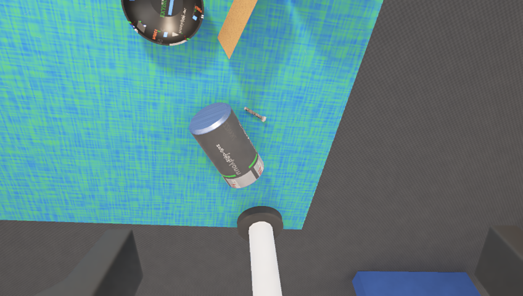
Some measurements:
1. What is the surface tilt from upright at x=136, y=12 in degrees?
44 deg
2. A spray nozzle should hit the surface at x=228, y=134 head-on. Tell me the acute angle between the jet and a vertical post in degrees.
34 deg
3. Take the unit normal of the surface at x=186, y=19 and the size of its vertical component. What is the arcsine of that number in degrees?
52 deg
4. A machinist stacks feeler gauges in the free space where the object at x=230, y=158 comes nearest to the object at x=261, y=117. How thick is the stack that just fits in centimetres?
2 centimetres
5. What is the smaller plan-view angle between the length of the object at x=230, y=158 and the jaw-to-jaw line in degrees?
68 deg
